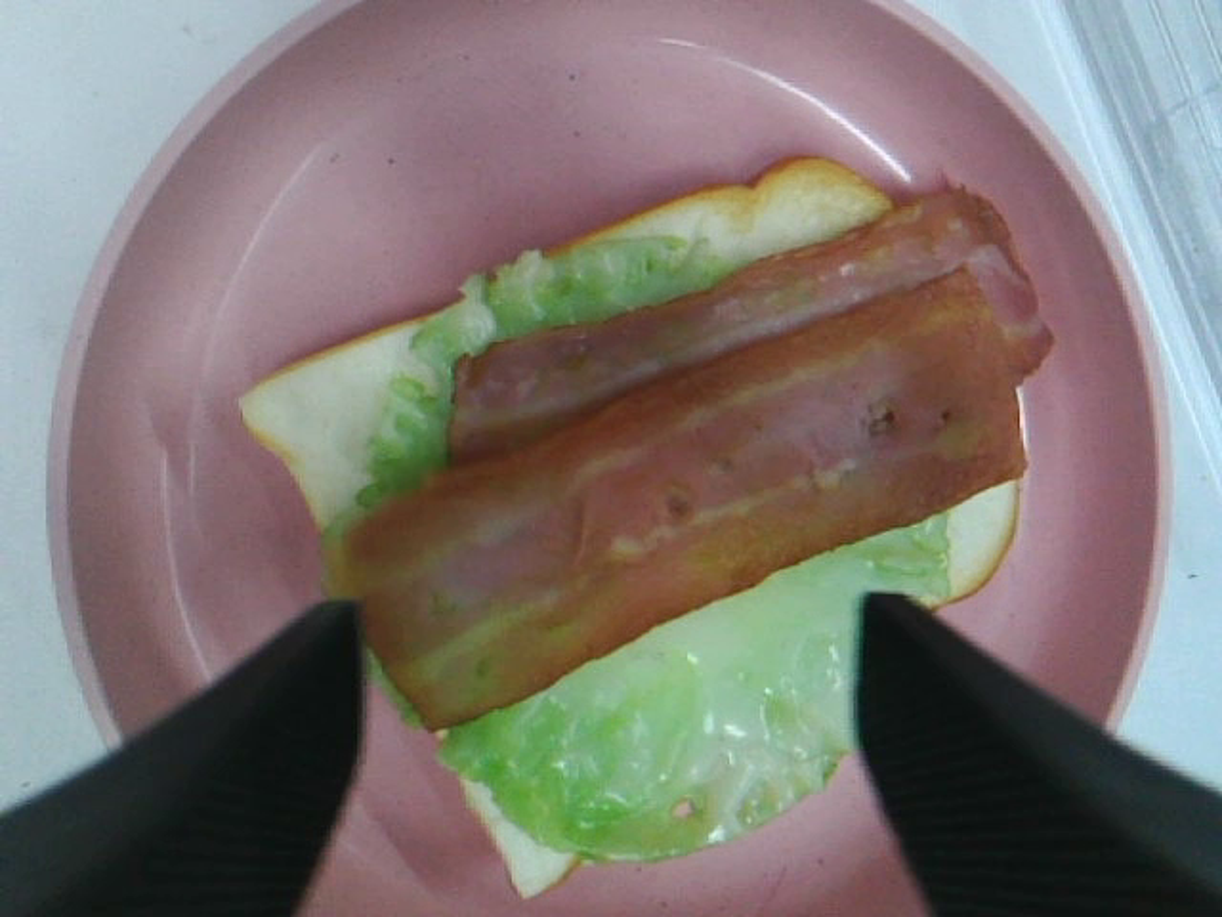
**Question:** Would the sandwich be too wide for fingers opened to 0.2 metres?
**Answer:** No

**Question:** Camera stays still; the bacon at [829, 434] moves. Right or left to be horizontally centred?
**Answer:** left

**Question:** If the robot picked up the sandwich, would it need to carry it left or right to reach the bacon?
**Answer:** right

